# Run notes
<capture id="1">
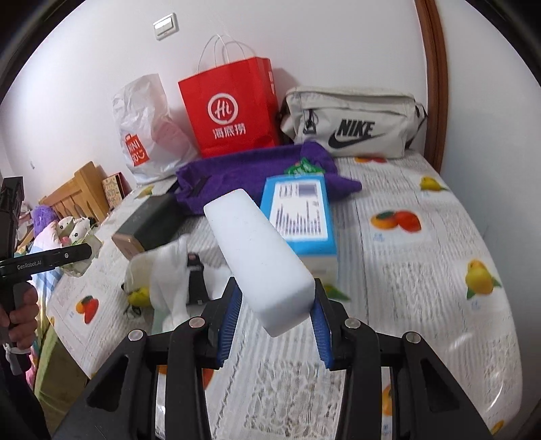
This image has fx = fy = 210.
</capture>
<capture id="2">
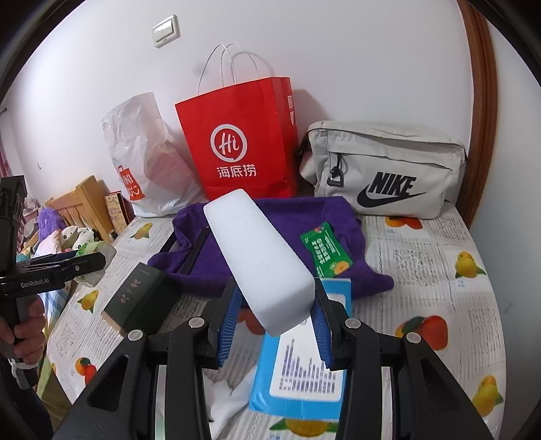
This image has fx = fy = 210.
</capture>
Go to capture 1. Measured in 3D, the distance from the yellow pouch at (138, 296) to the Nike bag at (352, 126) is 519 millimetres.
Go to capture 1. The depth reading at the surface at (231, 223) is 122 millimetres.
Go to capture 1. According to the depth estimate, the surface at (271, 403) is 139 millimetres from the camera.
